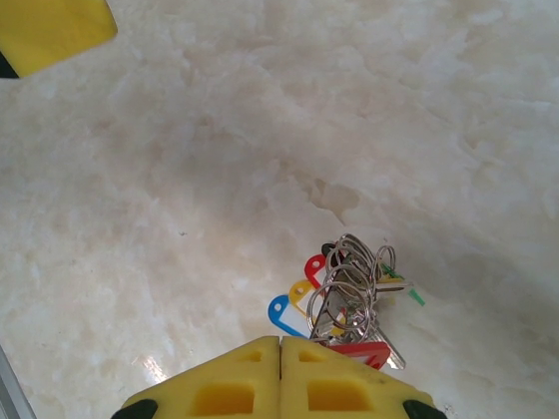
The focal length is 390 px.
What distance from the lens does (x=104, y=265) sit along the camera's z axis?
334 mm

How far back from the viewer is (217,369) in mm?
74

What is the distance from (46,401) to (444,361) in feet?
0.960

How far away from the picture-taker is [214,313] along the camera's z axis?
29.1 centimetres

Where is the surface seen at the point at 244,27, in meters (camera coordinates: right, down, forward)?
(-0.037, -0.188, 0.403)

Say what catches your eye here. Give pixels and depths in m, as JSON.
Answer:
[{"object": "table", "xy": [440, 85], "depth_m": 0.315}]

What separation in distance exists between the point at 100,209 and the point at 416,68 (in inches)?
12.02

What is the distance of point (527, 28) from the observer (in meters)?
0.314

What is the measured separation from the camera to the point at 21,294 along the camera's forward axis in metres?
0.346

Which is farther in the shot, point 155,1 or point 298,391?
point 155,1

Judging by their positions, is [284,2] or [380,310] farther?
[284,2]

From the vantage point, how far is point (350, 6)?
37.4cm

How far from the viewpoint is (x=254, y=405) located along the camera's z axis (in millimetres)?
64

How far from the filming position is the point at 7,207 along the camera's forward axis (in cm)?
39.3

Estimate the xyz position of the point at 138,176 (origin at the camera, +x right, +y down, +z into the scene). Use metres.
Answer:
(-0.131, -0.031, 0.363)

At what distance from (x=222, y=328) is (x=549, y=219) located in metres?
0.235

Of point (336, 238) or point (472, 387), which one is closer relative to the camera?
point (472, 387)

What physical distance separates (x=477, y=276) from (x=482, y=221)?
0.127ft
